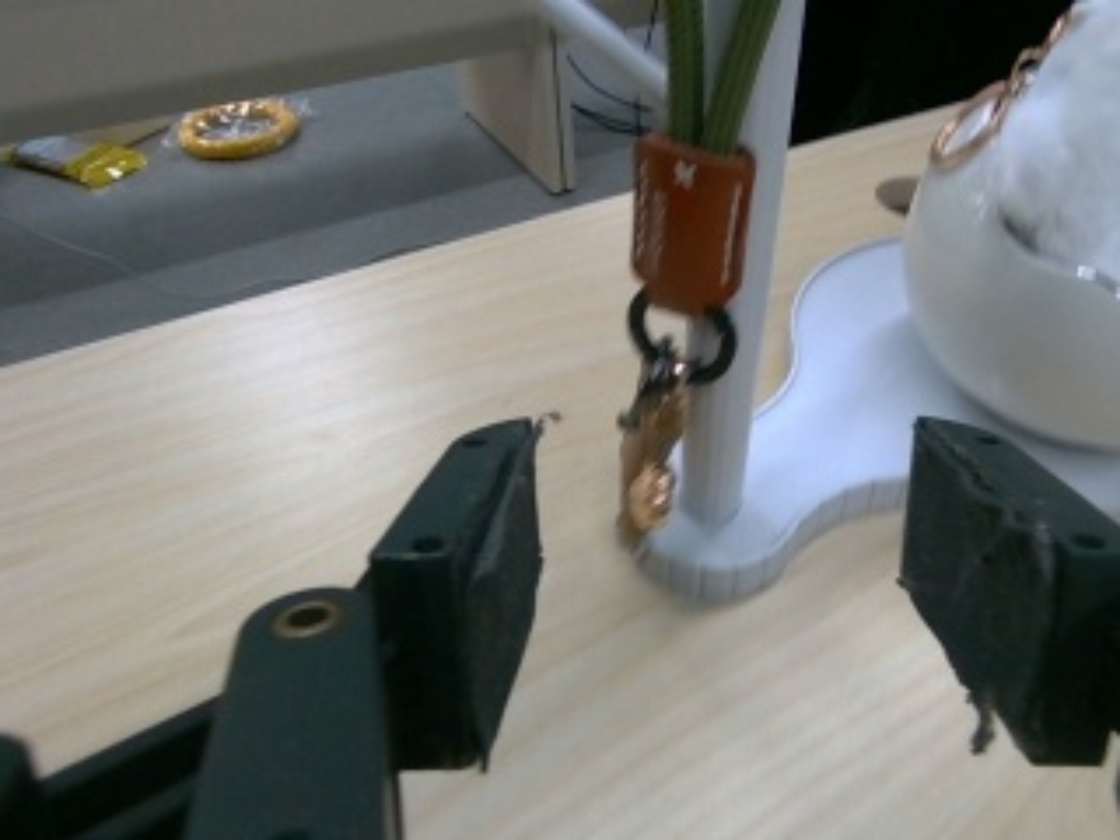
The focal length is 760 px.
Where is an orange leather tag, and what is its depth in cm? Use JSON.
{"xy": [694, 183], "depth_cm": 14.9}
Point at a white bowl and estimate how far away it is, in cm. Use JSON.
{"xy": [1044, 337], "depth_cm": 21.7}
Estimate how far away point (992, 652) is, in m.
0.082
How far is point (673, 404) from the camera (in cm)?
19.7
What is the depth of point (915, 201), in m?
0.253
